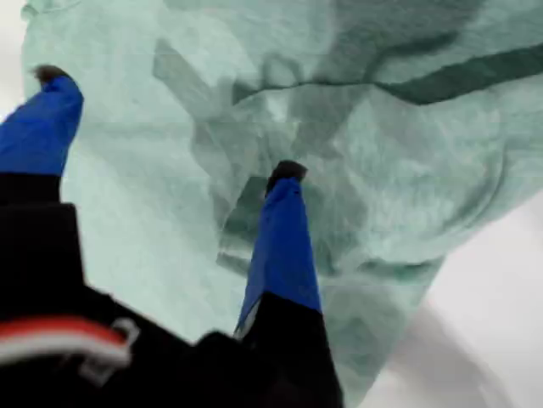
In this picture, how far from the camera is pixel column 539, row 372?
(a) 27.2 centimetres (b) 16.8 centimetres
b
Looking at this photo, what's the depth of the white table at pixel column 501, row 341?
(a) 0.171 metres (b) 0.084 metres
a
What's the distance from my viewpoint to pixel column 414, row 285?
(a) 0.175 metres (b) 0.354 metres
a
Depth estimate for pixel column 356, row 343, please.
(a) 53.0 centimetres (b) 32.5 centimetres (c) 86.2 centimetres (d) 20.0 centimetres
d
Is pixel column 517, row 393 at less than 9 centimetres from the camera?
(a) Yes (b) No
b
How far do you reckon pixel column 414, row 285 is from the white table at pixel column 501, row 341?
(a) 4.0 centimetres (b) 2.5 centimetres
a
